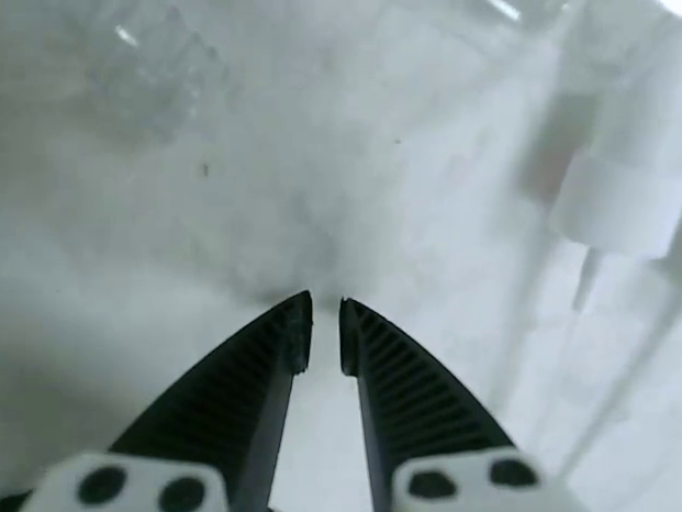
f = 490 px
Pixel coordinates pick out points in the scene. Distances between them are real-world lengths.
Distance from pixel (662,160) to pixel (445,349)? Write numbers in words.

Seven centimetres

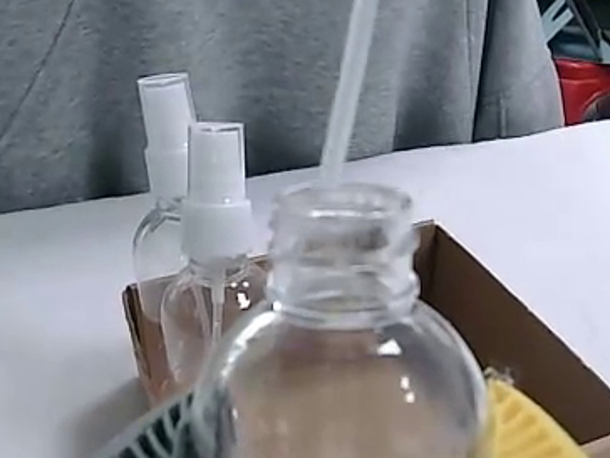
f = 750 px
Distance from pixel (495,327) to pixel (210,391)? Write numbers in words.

Twenty-five centimetres

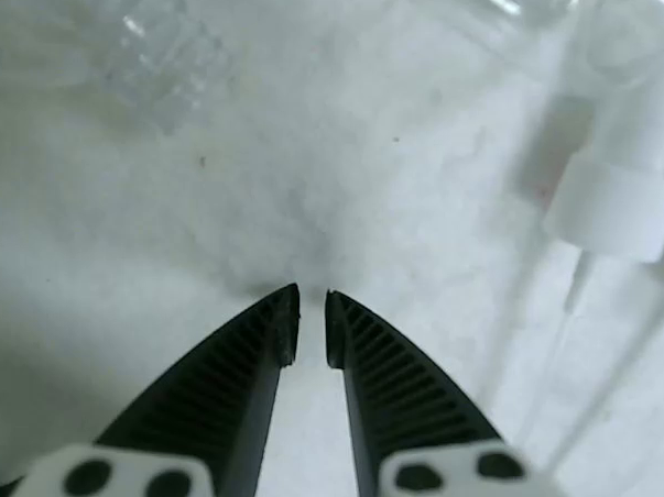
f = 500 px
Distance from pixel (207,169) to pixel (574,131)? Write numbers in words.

Nine centimetres

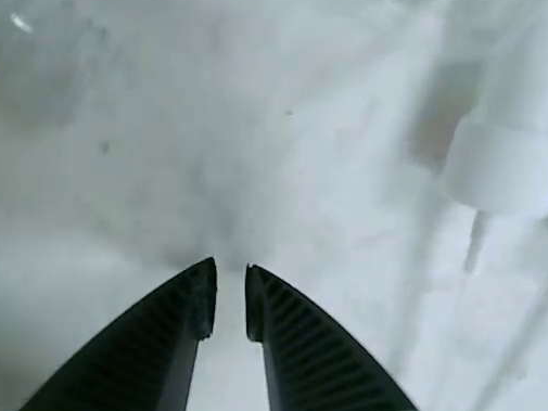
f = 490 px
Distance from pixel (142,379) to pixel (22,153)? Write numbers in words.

Seven centimetres

